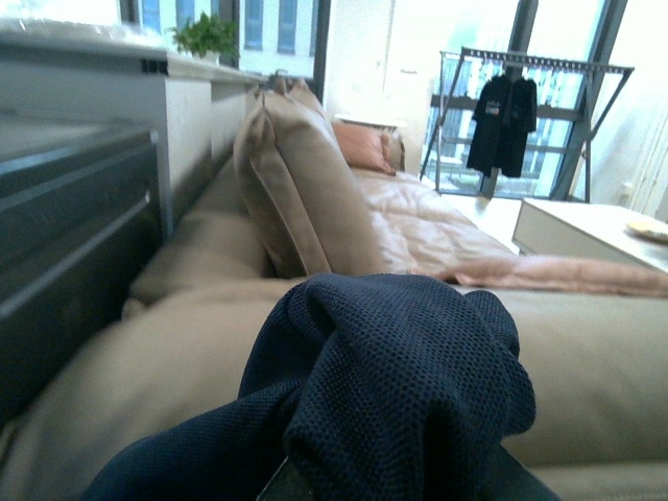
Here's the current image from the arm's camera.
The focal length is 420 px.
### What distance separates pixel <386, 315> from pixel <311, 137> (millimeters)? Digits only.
549

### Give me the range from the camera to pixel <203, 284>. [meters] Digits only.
0.516

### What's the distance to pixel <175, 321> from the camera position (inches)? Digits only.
15.1

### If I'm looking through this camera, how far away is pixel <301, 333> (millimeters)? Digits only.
88

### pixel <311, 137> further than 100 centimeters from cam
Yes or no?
No.

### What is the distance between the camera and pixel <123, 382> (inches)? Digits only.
12.6

